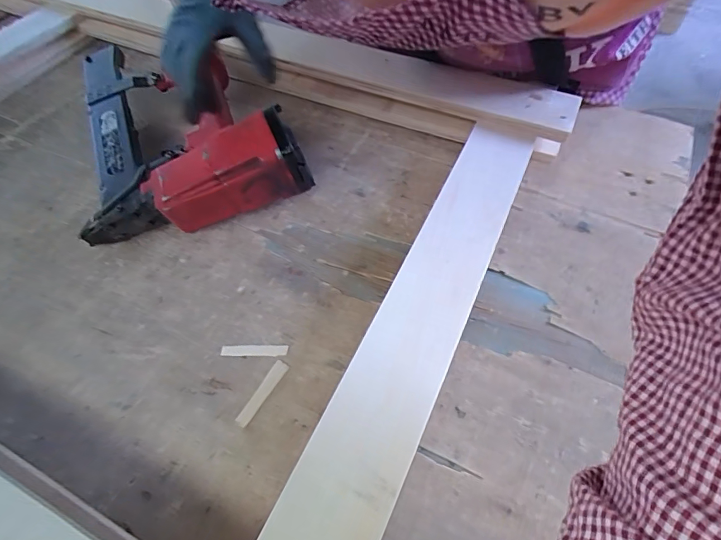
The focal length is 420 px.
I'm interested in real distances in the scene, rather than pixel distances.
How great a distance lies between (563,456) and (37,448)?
1.388 feet

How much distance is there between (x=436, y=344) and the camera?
1.109ft

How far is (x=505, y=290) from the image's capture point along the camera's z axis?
423 millimetres

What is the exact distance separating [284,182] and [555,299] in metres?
0.295

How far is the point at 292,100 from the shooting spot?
0.587 meters

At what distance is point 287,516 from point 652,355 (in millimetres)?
232

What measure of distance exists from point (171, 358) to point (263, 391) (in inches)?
3.71

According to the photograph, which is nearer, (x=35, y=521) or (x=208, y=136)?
(x=35, y=521)

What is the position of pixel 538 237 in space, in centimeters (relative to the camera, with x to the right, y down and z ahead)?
(19.3, -3.5, 46.0)

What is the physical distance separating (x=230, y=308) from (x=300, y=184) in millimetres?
147

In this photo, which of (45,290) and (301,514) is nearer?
(301,514)

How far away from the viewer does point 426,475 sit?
0.329 metres

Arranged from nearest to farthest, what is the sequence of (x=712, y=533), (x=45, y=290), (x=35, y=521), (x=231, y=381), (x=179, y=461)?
(x=712, y=533)
(x=35, y=521)
(x=179, y=461)
(x=231, y=381)
(x=45, y=290)

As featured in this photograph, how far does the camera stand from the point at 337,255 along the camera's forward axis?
449 mm

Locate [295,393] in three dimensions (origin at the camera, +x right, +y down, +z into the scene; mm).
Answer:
(-56, 107, 366)

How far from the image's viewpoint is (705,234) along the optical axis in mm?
190

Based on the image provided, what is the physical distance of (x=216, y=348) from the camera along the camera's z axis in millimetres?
391

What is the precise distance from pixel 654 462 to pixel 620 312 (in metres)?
0.263

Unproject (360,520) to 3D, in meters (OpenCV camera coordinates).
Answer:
(0.000, 0.159, 0.269)

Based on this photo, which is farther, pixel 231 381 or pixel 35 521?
pixel 231 381

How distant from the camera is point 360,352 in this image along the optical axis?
33.6 centimetres

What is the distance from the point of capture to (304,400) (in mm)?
363

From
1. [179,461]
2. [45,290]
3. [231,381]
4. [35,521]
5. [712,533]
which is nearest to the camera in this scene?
[712,533]
